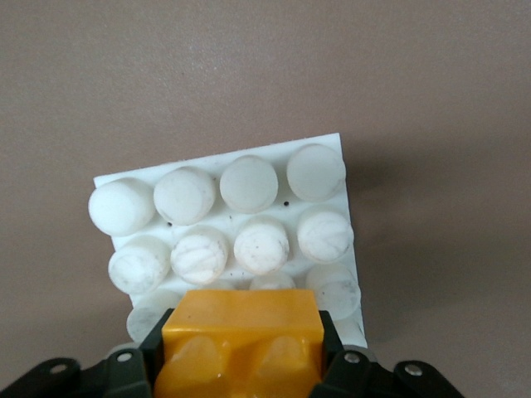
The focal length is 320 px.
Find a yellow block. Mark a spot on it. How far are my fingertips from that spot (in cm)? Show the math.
Where the fingertips would meet: at (247, 324), depth ~ 16.4 cm
Yellow block: at (242, 332), depth ~ 11.2 cm
Ahead = object depth - fingertip depth = 11.2 - 16.4 = -5.2 cm
Right of the fingertips ~ 0.1 cm
Down from the fingertips ~ -1.7 cm
Straight-line distance = sqrt(ahead**2 + right**2 + down**2) = sqrt((-5.2)**2 + 0.1**2 + (-1.7)**2) = 5.5 cm
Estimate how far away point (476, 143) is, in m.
0.162
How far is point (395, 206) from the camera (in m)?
0.170
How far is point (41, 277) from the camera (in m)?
0.180
